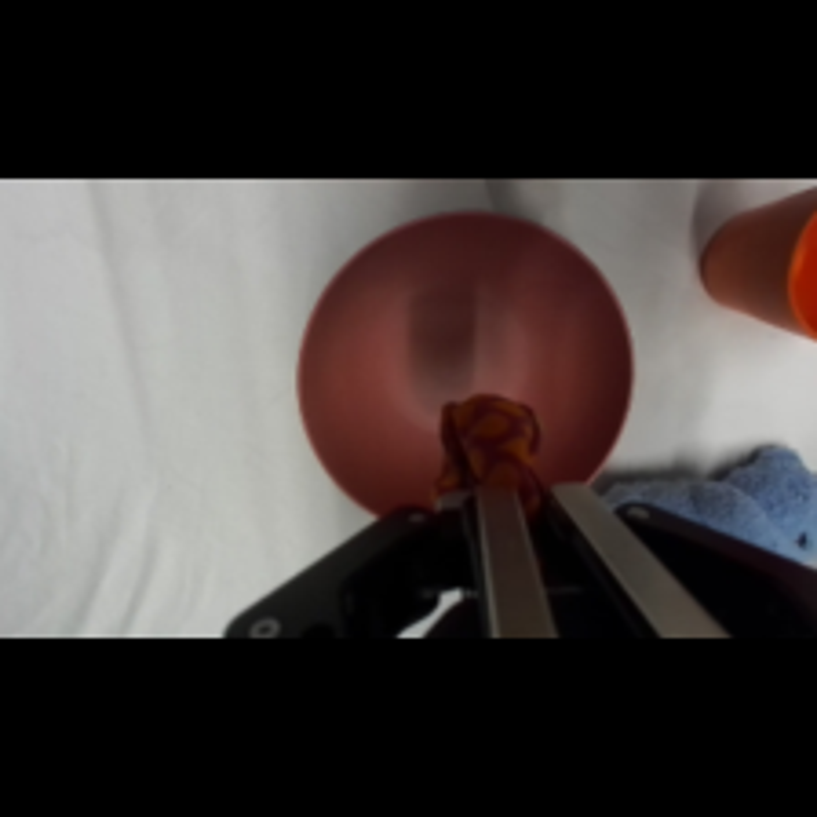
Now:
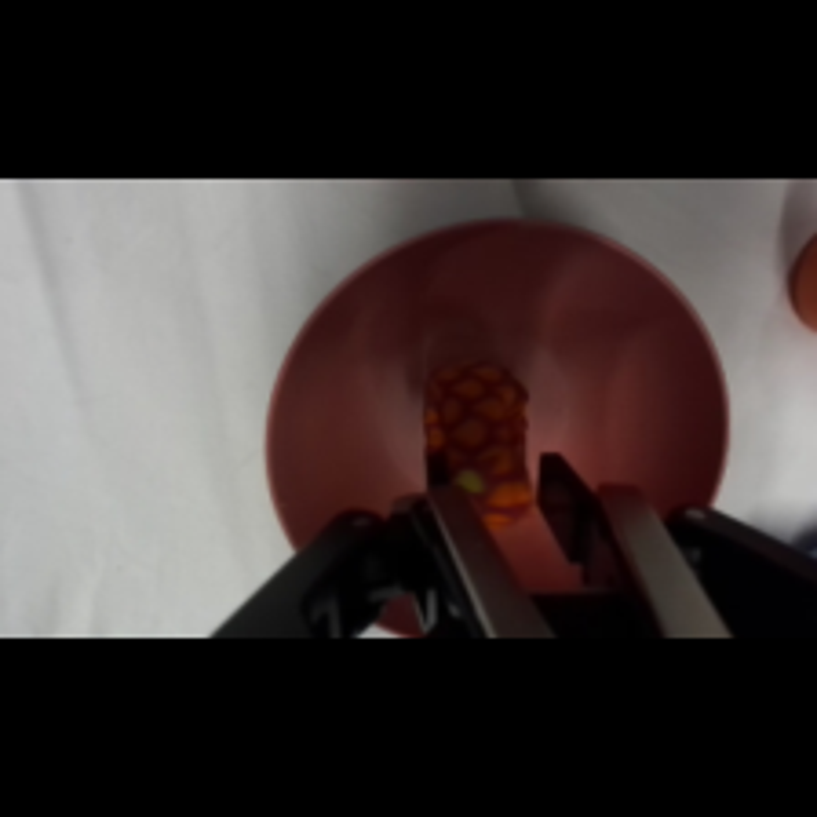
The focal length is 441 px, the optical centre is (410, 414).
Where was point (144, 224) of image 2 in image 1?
[201, 210]
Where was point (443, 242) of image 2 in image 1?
[427, 228]
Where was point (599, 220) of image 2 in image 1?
[553, 213]
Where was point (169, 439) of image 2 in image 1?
[214, 381]
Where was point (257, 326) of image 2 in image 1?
[286, 292]
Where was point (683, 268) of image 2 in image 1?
[618, 252]
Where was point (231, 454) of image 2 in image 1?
[263, 394]
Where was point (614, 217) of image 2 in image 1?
[564, 211]
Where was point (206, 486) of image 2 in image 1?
[242, 420]
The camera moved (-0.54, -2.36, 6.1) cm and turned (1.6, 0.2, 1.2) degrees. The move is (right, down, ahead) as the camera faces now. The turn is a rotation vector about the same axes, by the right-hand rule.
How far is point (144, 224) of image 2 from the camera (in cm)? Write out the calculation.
In image 1: (201, 210)
Lens distortion: small
With the camera's turn undone = (201, 210) rotated by (-1.6, -0.2, -1.2) degrees = (198, 229)
Disparity in x = 198 - 144 = 54 px
Pixels from centre = 198 - 410 = -212 px
Depth = (focal length * move right - pixels from centre * move ahead) / disparity = (441 * (-0.54) - (-212) * 6.1) / 54 = (-238.14 - (-1293.2)) / 54 = 1055.06 / 54 = 19.5 cm
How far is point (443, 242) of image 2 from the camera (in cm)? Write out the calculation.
In image 1: (427, 228)
Lens distortion: small
With the camera's turn undone = (427, 228) rotated by (-1.6, -0.2, -1.2) degrees = (422, 242)
Disparity in x = 422 - 443 = -21 px
Pixels from centre = 422 - 410 = 12 px
Depth = (focal length * move right - pixels from centre * move ahead) / disparity = (441 * (-0.54) - 12 * 6.1) / (-21) = (-238.14 - 73.2) / (-21) = -311.34 / (-21) = 14.8 cm
